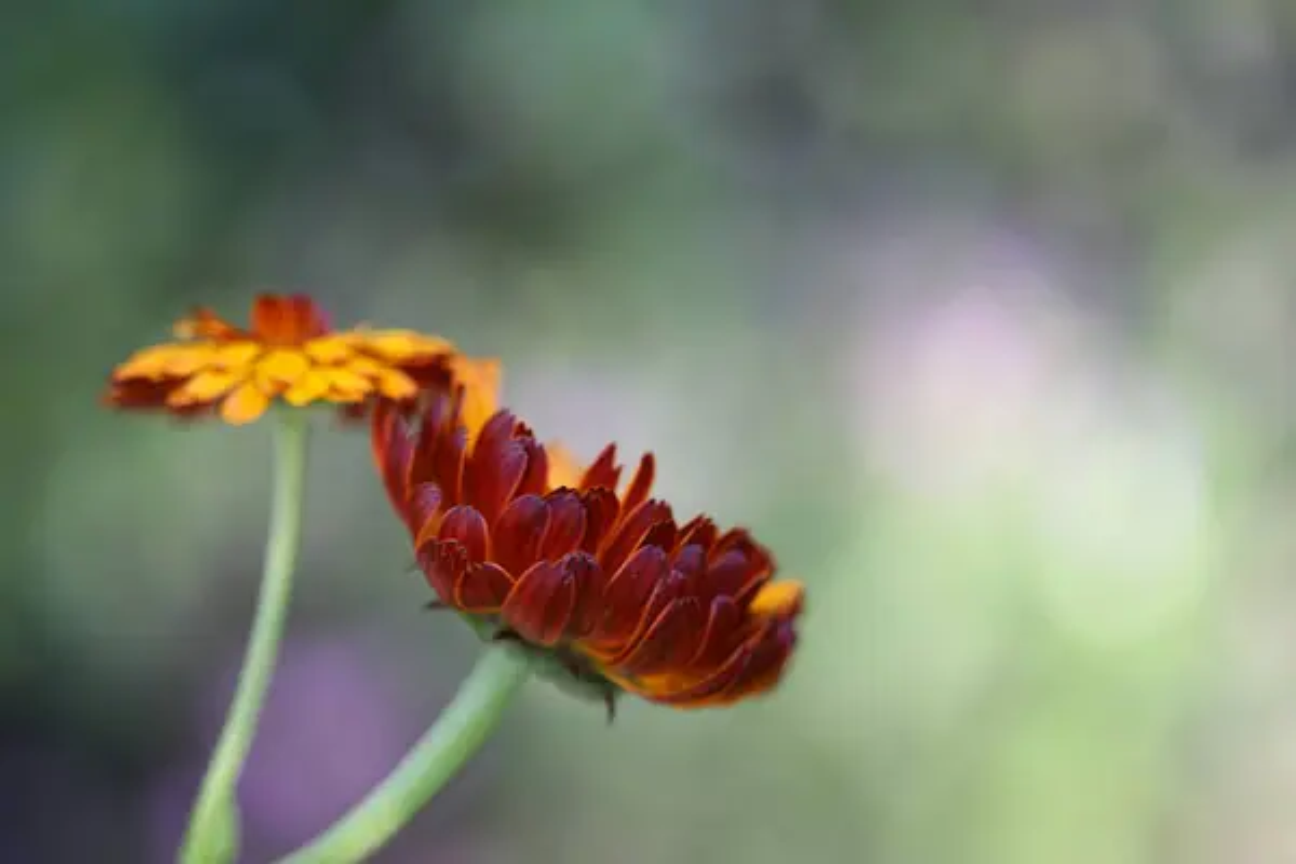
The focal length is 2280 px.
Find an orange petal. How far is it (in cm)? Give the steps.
Location: (402, 344)
Edges: (353, 338), (452, 351)
Apparent size = sqrt((452 - 353)^2 + (351 - 338)^2) = 100 px
Actual size: about 1.4 cm
Depth = focal length * actual size / apparent size = 2280 * 1.4 / 100 = 31.9 cm
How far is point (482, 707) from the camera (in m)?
0.314
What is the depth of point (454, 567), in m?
0.295
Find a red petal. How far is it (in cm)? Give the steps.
Location: (741, 670)
Edges: (655, 700), (795, 638)
Apparent size = sqrt((795 - 655)^2 + (700 - 638)^2) = 153 px
Actual size: about 2.1 cm
Depth = focal length * actual size / apparent size = 2280 * 2.1 / 153 = 31.3 cm
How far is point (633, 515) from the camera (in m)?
0.294
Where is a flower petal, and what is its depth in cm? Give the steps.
Location: (541, 603)
Edges: (528, 640), (558, 564)
Apparent size = sqrt((558 - 528)^2 + (640 - 564)^2) = 82 px
Actual size: about 1.1 cm
Depth = focal length * actual size / apparent size = 2280 * 1.1 / 82 = 30.6 cm
